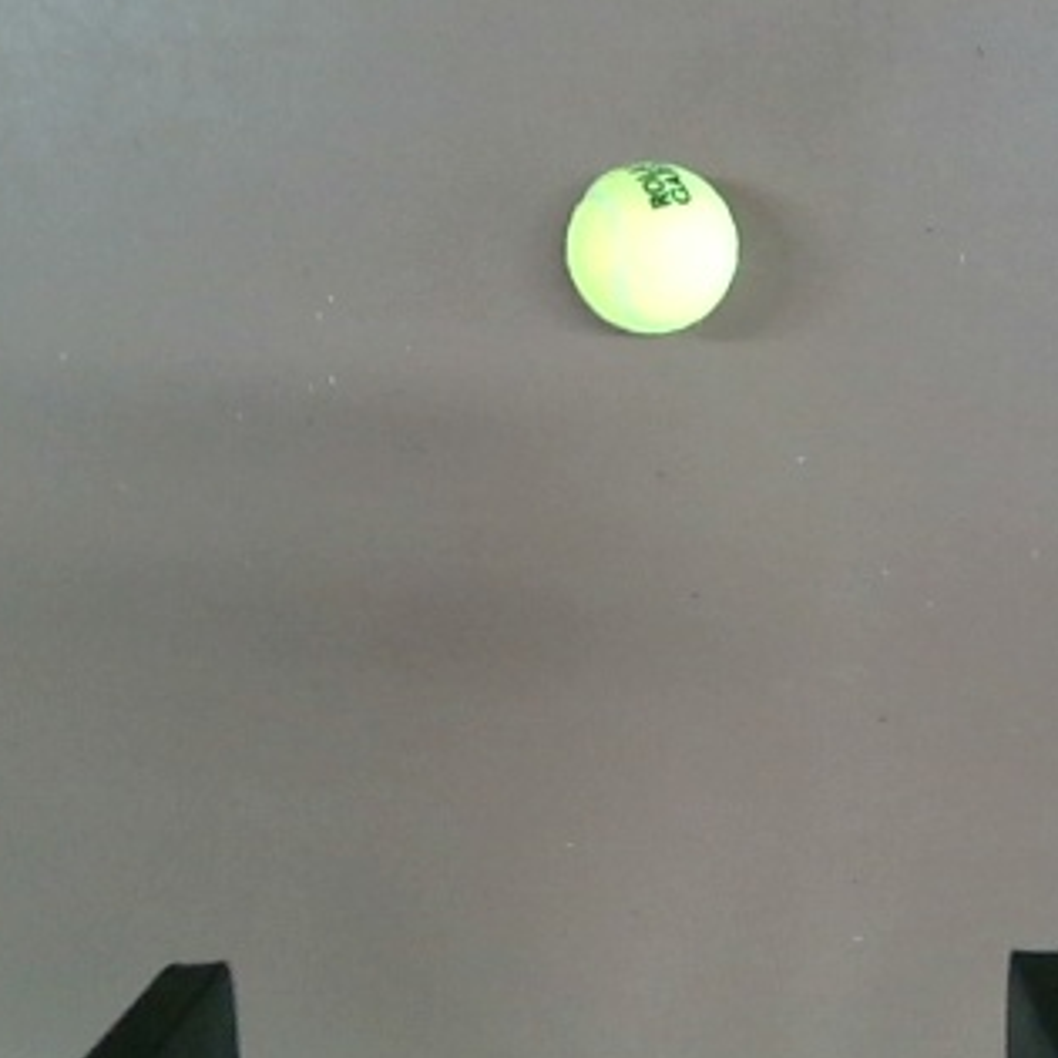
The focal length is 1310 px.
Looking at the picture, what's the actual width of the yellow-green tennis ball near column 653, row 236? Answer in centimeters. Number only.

7

